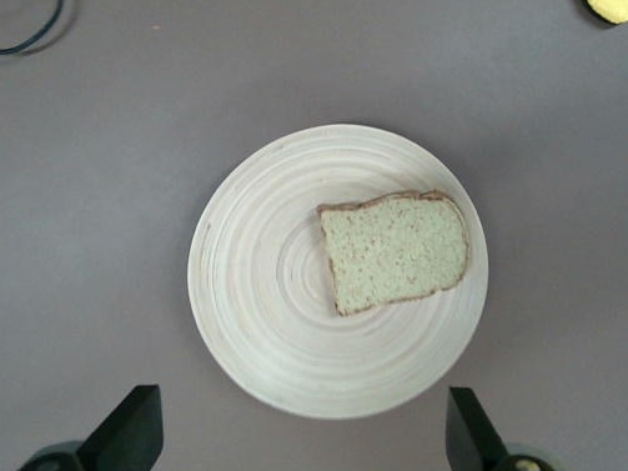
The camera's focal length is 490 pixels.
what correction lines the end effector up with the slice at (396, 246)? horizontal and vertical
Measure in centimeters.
7.1 cm to the right, 2.0 cm up

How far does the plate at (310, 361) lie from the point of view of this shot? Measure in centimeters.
Approximately 51.2 cm

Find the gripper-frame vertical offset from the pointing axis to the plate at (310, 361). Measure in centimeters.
10.4 cm down

